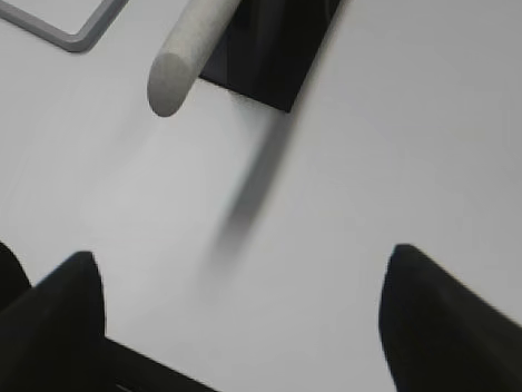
**Question:** Would you say the handle is left or right of the gripper?
**Answer:** left

**Question:** Distance the end effector must still advance to draw level with the handle in centimetres?
**Answer:** 13.5 cm

